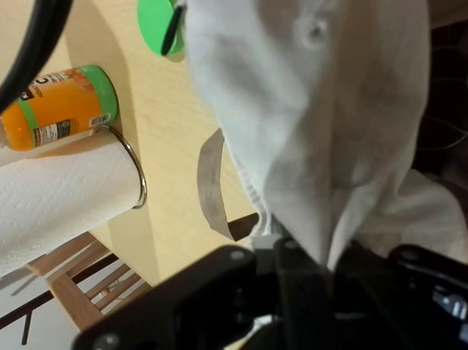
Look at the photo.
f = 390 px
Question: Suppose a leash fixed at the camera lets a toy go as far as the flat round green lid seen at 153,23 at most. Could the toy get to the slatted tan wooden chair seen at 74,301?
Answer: no

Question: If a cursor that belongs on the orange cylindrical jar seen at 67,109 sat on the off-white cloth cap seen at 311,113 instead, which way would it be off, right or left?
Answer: right

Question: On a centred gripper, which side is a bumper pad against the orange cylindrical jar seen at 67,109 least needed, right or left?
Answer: right

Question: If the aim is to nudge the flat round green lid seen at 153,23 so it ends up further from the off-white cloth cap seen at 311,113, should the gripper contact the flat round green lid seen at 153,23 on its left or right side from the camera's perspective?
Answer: right

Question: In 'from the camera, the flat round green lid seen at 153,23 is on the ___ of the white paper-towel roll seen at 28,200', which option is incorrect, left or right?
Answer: left

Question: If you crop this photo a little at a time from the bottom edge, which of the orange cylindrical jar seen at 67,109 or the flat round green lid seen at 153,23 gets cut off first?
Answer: the orange cylindrical jar

